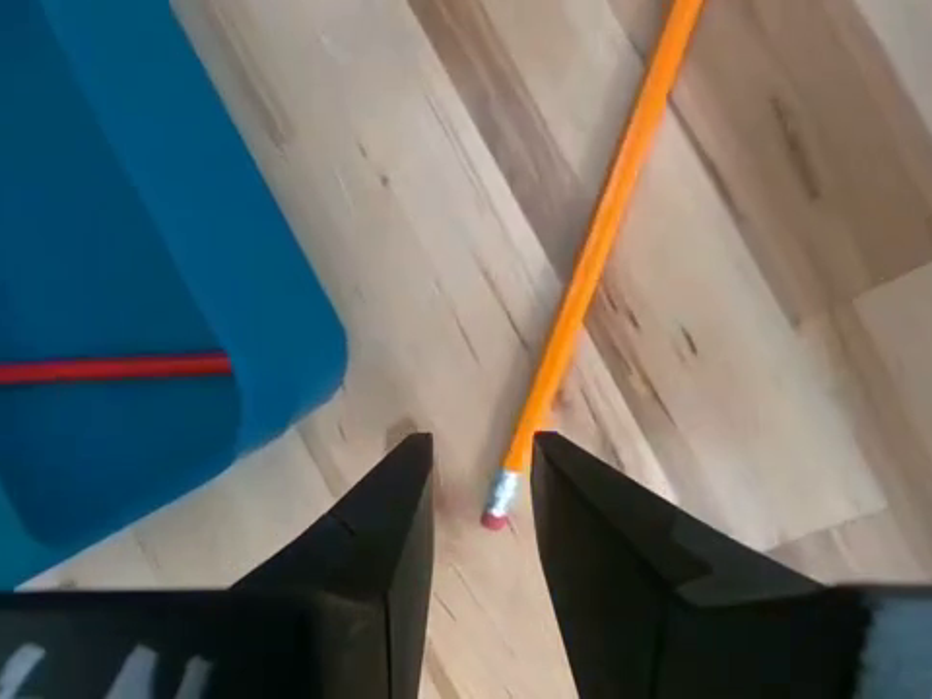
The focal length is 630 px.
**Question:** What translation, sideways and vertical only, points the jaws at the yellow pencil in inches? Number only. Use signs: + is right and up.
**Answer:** (0.4, -1.9)

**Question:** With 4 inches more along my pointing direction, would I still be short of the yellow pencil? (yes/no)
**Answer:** No

